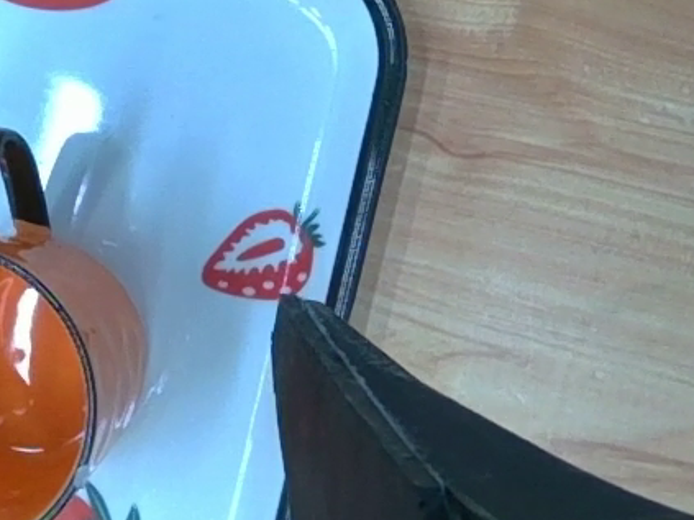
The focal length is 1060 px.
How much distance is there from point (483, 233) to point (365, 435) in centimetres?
27.7

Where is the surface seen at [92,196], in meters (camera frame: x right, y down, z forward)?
(-0.089, -0.022, 0.364)

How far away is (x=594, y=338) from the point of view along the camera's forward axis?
0.371 m

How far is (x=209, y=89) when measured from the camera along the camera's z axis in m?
0.360

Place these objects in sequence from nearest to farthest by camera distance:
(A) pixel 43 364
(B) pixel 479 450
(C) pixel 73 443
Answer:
1. (B) pixel 479 450
2. (C) pixel 73 443
3. (A) pixel 43 364

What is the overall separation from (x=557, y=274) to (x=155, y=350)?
13.6cm

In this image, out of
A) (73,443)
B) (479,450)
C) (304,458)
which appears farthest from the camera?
(73,443)

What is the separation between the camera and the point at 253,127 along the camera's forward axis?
36.1 cm

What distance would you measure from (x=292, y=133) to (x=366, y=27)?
43 millimetres

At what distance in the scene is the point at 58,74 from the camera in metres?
0.360

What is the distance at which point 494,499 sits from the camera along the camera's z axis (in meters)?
0.080

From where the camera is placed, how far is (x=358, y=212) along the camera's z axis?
1.154 feet

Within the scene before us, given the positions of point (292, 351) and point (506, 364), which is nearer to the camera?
point (292, 351)

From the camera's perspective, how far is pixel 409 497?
8.3cm

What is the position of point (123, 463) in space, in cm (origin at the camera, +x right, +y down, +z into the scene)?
(-7.9, 7.2, 37.3)

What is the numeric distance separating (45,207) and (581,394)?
18.7 centimetres

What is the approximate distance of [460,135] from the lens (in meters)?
0.366

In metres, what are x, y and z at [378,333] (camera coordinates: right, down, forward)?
(0.009, 0.025, 0.371)

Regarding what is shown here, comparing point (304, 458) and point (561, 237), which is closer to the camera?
point (304, 458)

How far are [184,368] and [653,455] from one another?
0.154m

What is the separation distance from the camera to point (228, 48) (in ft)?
1.174

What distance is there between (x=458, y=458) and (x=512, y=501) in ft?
0.035

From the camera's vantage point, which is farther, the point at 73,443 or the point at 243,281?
the point at 243,281
